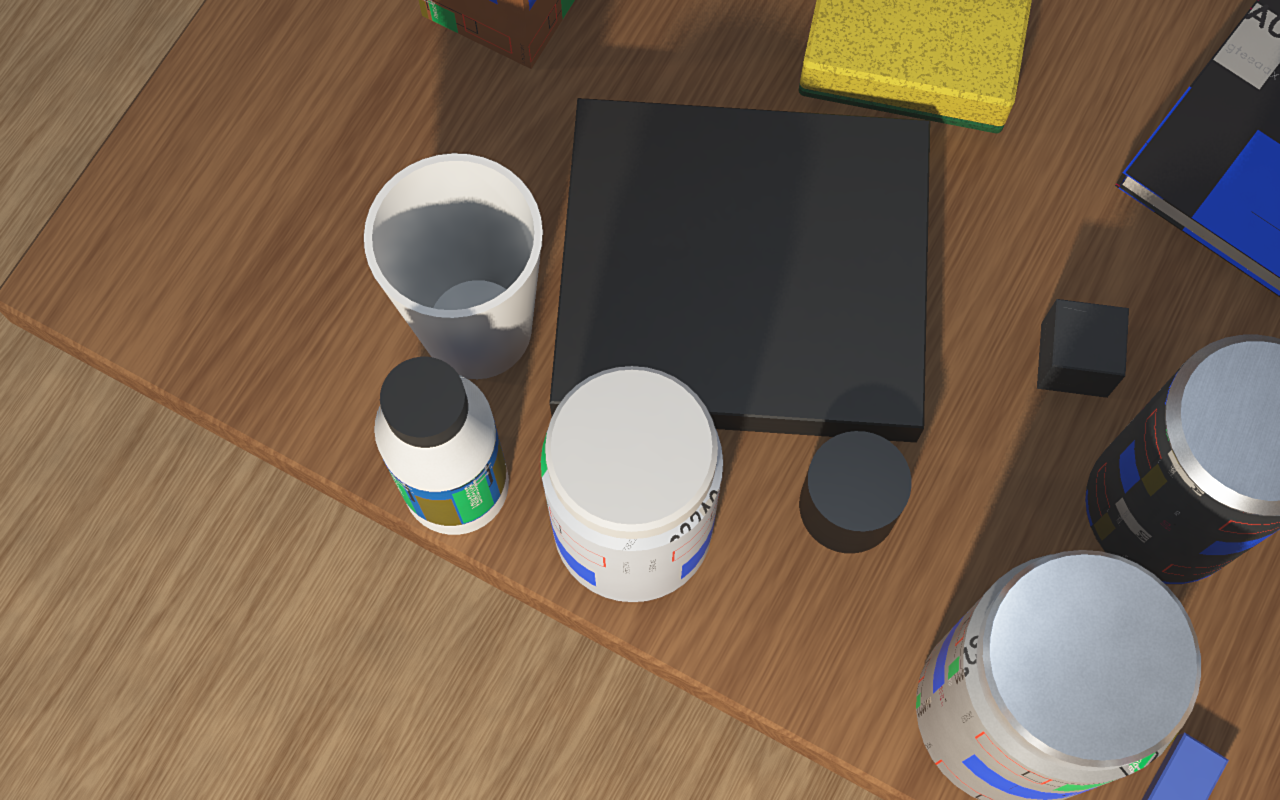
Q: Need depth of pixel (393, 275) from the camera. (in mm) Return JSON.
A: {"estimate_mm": 669}
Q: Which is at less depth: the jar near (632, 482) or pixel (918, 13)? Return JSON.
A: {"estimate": "jar near (632, 482)"}
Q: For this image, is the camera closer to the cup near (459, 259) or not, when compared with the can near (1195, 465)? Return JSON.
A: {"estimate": false}
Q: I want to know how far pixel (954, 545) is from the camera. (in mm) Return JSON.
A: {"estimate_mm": 704}
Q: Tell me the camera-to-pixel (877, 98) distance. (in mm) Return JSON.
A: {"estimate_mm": 754}
